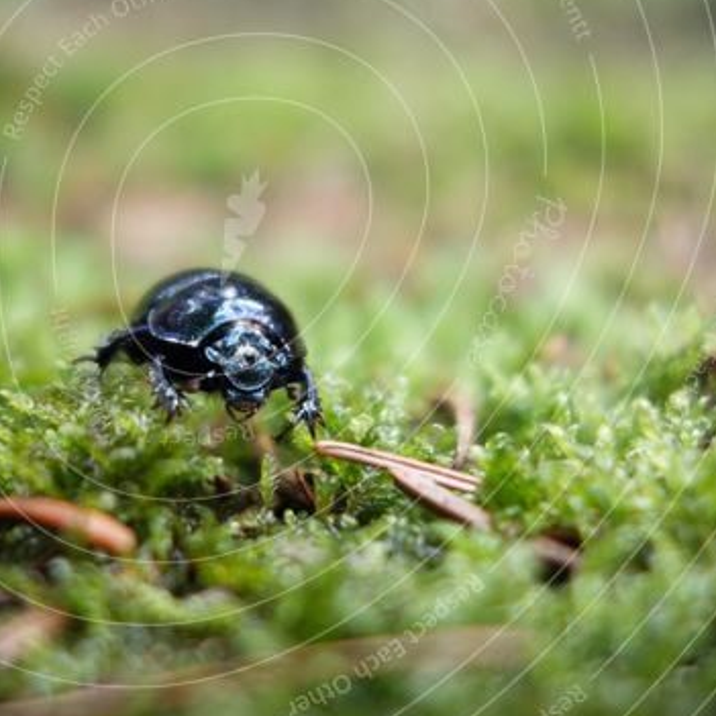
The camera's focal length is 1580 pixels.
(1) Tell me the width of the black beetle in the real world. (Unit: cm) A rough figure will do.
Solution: 1
